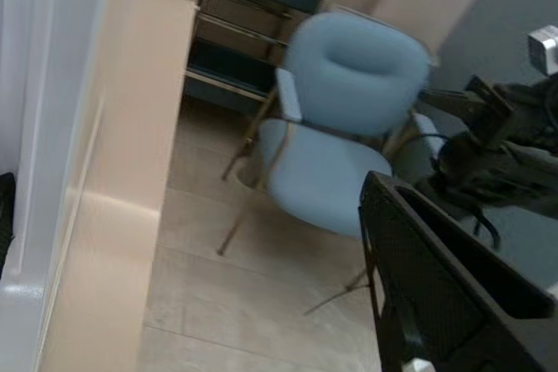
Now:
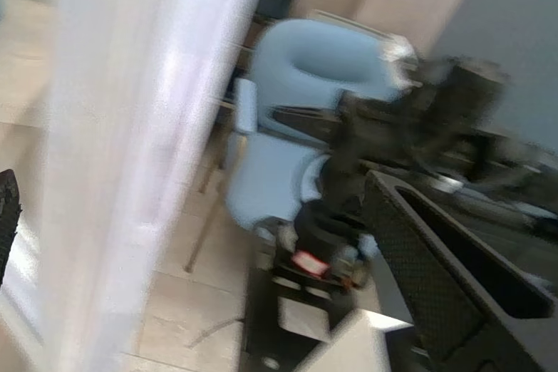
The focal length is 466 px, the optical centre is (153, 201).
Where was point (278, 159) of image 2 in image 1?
[319, 148]
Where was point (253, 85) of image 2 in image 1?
[291, 75]
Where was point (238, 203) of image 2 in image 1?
[284, 189]
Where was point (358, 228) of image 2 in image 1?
[483, 201]
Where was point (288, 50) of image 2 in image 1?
[324, 42]
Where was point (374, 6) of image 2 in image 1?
[393, 2]
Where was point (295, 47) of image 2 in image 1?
[331, 40]
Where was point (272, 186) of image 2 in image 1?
[312, 172]
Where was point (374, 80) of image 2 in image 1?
[402, 73]
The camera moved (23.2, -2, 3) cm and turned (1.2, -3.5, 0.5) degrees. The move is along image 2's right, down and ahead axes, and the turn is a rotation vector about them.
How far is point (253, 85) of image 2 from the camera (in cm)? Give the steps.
Match in image 1: (291, 75)
Lens distortion: small
With the camera's turn undone = (291, 75) rotated by (-1.2, 3.5, -0.5) degrees = (321, 82)
Shift in x = 321 - 253 = 68 px
Pixels from centre = 321 - 153 = 168 px
Depth = (focal length * move right - pixels from centre * move ahead) / shift = (466 * 23.2 - 168 * 3) / 68 = (10811.2 - 504) / 68 = 10307.2 / 68 = 151.6 cm
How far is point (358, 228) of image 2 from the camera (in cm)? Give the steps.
Match in image 1: (483, 201)
Lens distortion: small
With the camera's turn undone = (483, 201) rotated by (-1.2, 3.5, -0.5) degrees = (528, 208)
Shift in x = 528 - 358 = 170 px
Pixels from centre = 528 - 153 = 375 px
Depth = (focal length * move right - pixels from centre * move ahead) / shift = (466 * 23.2 - 375 * 3) / 170 = (10811.2 - 1125) / 170 = 9686.2 / 170 = 57.0 cm
